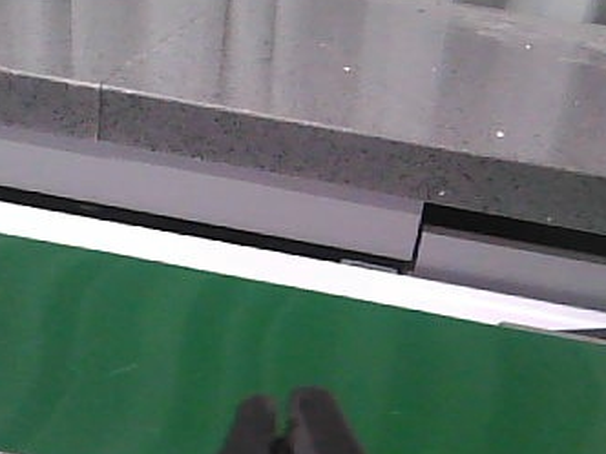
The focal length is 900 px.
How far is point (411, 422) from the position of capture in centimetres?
33.9

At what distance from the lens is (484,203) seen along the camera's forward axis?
1.890ft

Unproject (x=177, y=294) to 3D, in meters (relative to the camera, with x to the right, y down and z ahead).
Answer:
(-0.056, 0.030, 0.398)

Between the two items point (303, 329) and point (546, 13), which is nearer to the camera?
point (303, 329)

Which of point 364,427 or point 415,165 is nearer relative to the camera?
point 364,427

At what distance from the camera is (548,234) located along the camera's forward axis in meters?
0.605

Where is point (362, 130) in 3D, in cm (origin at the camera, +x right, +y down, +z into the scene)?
(3.8, -6.2, 57.5)

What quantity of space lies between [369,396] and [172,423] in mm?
79

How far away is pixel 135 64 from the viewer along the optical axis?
2.076 ft

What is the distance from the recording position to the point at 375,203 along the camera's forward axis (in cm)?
59.8

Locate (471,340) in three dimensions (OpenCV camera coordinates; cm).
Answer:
(7.4, 5.0, 40.0)

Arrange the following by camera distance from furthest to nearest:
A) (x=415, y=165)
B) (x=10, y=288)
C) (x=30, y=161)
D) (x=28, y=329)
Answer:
1. (x=30, y=161)
2. (x=415, y=165)
3. (x=10, y=288)
4. (x=28, y=329)

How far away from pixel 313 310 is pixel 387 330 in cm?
3.4

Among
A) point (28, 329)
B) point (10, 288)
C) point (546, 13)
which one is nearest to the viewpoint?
point (28, 329)

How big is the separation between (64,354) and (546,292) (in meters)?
0.371

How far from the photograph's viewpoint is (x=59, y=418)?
1.014 feet

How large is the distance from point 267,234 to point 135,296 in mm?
233

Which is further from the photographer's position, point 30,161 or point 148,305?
point 30,161

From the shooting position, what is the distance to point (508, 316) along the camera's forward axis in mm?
575

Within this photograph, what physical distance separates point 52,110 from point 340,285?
22.0cm

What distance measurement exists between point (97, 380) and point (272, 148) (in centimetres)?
27.4

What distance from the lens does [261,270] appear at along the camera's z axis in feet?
1.913

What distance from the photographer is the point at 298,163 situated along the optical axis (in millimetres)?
580
